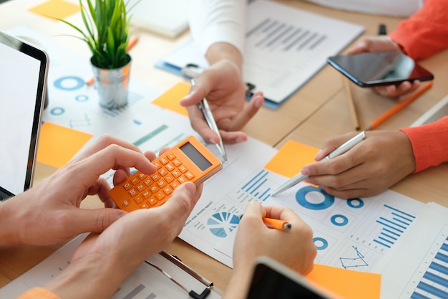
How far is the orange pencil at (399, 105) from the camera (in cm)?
109.1
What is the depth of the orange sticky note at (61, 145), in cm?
97.5
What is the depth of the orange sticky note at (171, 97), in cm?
111.5
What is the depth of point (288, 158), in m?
0.95
